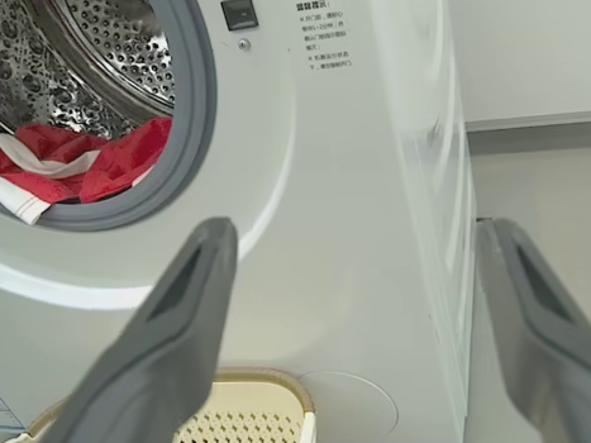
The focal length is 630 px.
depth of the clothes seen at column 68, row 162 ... 54.4 cm
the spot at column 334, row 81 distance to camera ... 35.8 cm
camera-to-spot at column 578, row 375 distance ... 7.0 cm
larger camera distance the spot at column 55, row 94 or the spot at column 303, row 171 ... the spot at column 55, row 94
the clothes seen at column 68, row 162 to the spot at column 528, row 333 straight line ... 52.2 cm
